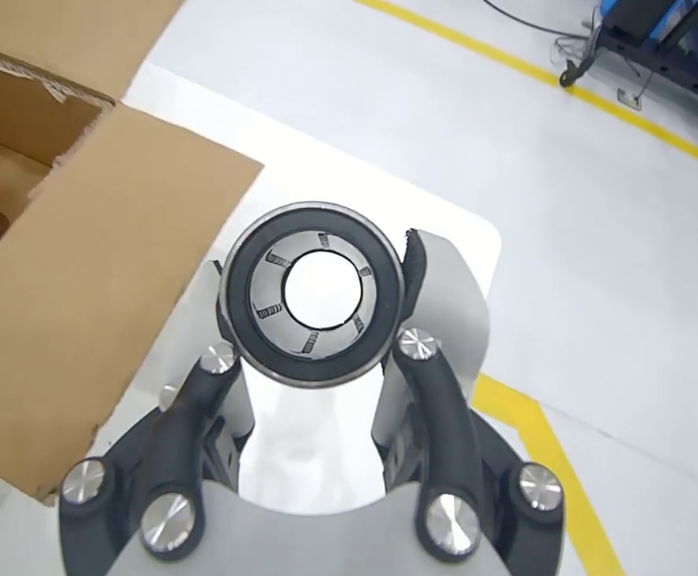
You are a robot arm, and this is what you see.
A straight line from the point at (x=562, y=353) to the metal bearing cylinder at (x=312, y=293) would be 39.2 inches long.
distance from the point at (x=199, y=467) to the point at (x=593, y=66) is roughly 92.7 inches
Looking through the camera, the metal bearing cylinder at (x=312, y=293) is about 15.9 inches away.
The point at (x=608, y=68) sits 70.0 inches from the camera.
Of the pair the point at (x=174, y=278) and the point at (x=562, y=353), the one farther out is the point at (x=562, y=353).
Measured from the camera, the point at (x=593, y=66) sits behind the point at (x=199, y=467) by 66.4 inches.
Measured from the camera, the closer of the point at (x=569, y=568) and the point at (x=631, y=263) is the point at (x=569, y=568).
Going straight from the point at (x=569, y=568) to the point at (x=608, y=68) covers 82.4 inches.
